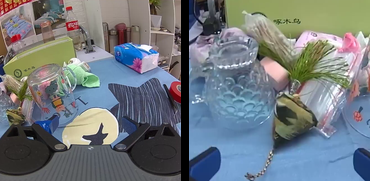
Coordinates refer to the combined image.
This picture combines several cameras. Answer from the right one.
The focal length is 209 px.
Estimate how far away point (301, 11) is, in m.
0.33
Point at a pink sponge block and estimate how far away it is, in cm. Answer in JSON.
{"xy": [275, 71], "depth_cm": 24.4}
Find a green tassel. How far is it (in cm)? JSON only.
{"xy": [311, 64], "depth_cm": 24.4}
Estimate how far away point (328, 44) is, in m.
0.25
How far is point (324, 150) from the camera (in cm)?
20.6
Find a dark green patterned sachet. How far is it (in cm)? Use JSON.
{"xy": [292, 120], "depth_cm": 20.1}
